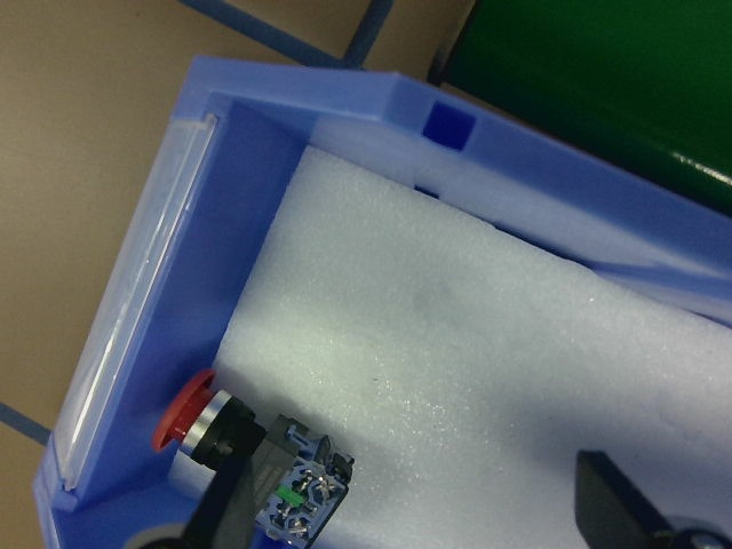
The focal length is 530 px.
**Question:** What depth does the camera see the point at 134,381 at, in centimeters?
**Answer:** ~21.3 cm

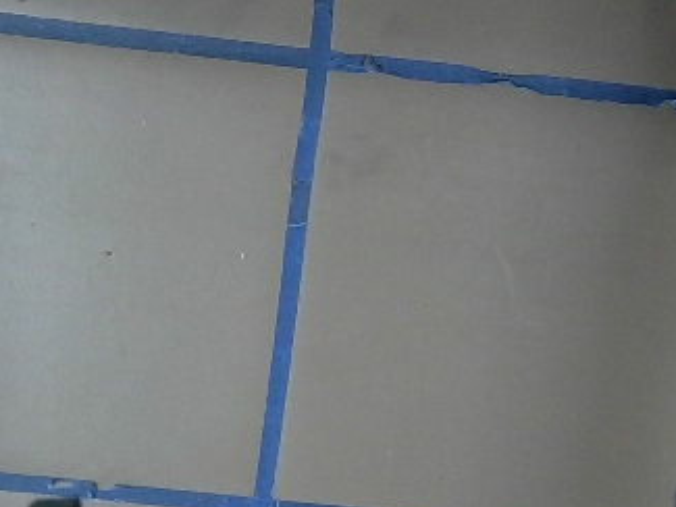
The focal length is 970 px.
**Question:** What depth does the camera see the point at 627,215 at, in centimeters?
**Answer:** ~50.2 cm

